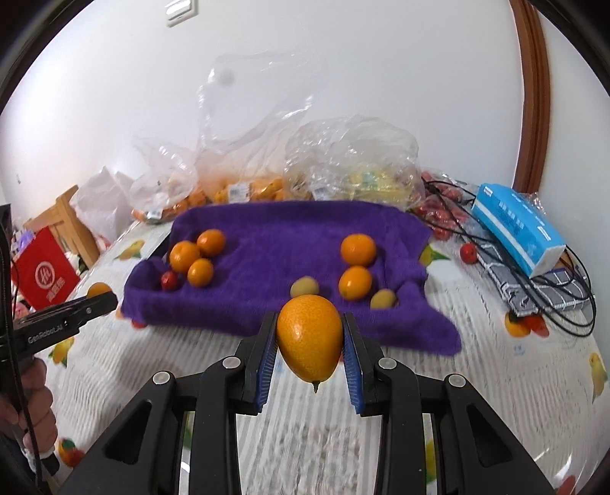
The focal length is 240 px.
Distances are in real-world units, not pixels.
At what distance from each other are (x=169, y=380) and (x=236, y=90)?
0.439 meters

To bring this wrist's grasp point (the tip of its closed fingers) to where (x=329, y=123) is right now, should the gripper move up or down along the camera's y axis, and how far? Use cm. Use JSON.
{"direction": "up", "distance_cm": 19.8}

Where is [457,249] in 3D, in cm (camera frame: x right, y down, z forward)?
(21.1, -1.4, 28.7)

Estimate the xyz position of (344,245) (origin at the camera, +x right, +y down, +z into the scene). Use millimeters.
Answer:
(40, -16, 270)

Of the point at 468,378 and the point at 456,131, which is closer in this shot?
the point at 468,378

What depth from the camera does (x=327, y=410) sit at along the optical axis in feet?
0.511

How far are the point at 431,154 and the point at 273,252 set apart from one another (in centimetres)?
40.2

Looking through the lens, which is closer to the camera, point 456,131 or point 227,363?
point 227,363

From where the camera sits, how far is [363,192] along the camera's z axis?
0.320 metres

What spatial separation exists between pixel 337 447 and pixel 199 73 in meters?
0.657

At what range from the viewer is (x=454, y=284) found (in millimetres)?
238

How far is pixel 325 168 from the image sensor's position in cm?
33.1

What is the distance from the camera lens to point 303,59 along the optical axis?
1.091 feet

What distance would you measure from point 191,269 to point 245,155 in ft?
0.691

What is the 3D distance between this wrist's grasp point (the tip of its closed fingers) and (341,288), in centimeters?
10.3

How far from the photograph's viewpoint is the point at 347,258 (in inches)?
10.55

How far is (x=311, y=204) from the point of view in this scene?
1.137 feet

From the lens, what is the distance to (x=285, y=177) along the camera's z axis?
1.209 feet

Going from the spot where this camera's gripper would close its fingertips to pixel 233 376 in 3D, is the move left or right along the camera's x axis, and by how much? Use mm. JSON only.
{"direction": "left", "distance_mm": 27}

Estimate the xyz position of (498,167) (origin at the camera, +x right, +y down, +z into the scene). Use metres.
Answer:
(0.460, -0.222, 0.399)

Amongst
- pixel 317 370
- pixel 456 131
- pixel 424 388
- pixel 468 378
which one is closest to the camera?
pixel 424 388

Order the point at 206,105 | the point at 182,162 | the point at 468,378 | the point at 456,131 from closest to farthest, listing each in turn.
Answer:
the point at 468,378, the point at 206,105, the point at 182,162, the point at 456,131

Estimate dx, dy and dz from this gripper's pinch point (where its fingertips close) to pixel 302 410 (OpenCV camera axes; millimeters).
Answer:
(-6, 82, 28)

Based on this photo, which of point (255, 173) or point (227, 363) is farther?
point (255, 173)

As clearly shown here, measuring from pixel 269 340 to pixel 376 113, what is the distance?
1.557 ft

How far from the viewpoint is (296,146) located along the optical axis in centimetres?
33.2

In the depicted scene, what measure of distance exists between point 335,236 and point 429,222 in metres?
0.137
